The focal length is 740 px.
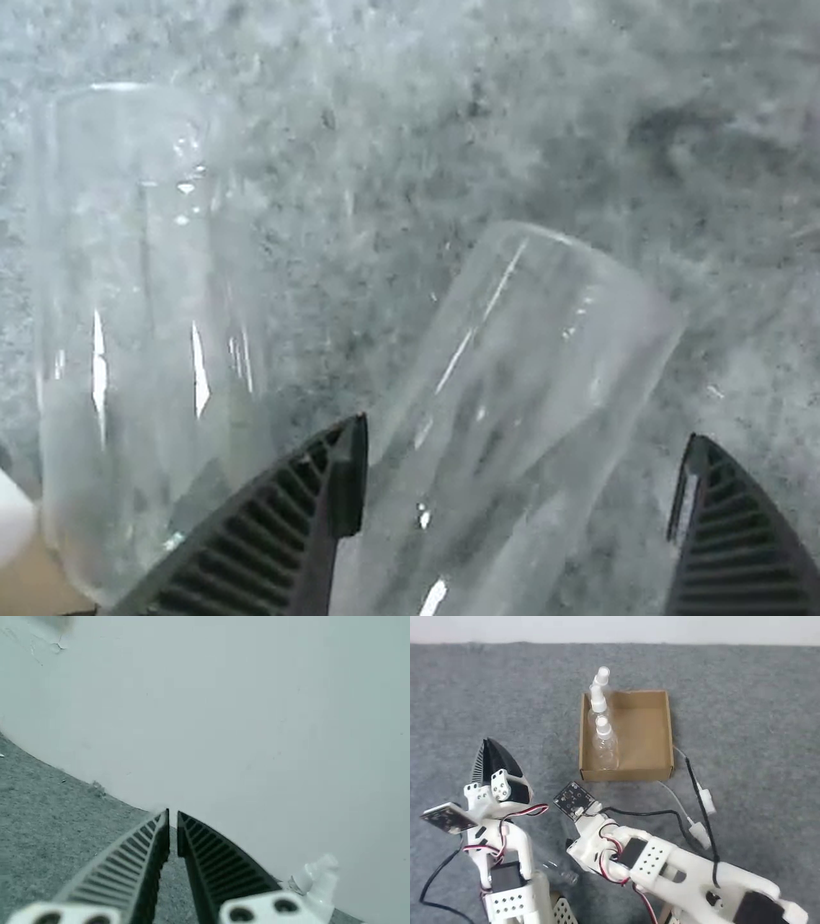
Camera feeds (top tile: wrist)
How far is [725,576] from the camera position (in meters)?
0.096

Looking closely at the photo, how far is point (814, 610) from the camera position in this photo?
88 millimetres

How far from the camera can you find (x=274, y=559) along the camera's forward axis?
101mm

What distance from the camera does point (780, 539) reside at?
102mm

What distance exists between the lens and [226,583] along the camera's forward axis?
9.5 centimetres

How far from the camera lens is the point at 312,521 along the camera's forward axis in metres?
0.109

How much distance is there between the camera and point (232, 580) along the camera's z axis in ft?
0.313

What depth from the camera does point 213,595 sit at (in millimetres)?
93
